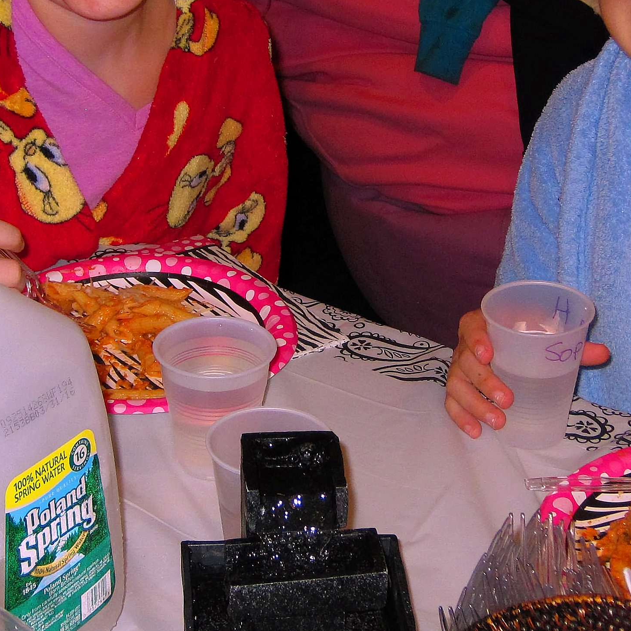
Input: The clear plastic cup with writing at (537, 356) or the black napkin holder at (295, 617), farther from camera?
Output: The clear plastic cup with writing is more distant.
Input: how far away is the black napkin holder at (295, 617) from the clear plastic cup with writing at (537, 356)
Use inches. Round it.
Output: About 11 in apart.
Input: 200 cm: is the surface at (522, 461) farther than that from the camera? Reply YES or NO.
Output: NO
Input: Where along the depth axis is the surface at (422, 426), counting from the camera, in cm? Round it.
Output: The camera is 99 cm from the surface at (422, 426).
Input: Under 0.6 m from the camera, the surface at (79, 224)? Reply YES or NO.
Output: NO
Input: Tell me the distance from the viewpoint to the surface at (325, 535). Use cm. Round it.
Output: Approximately 78 cm.
